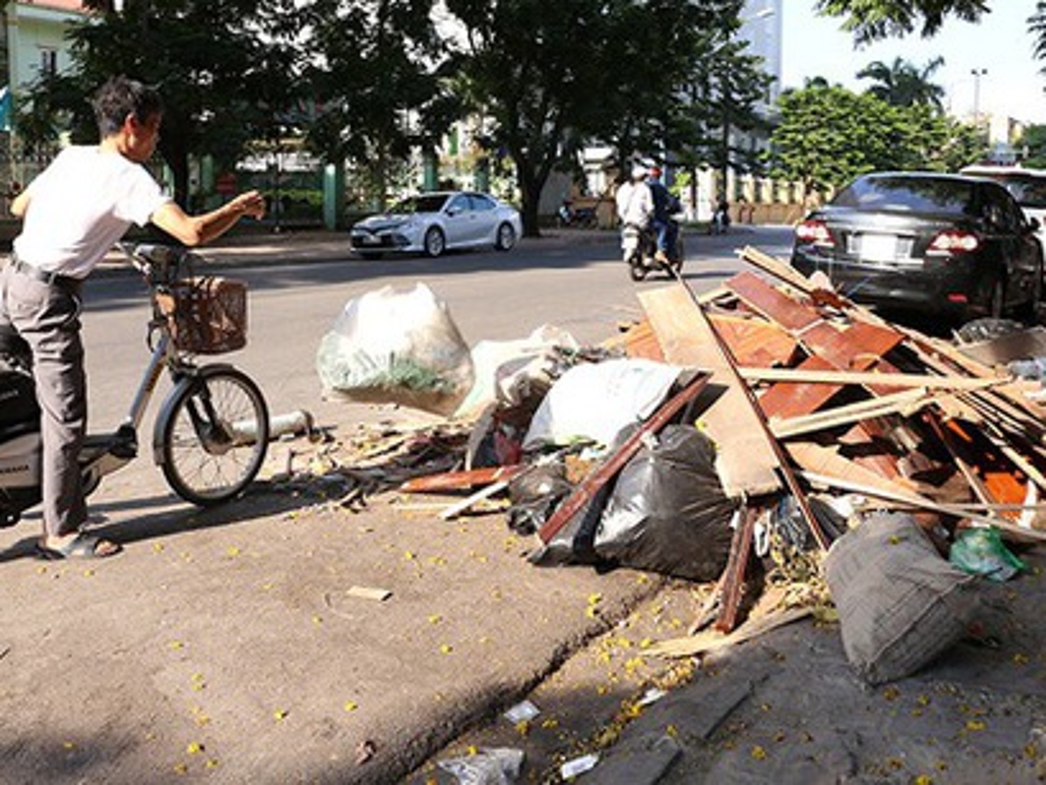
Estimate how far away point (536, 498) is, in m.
4.76
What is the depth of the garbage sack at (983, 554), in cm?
439.8
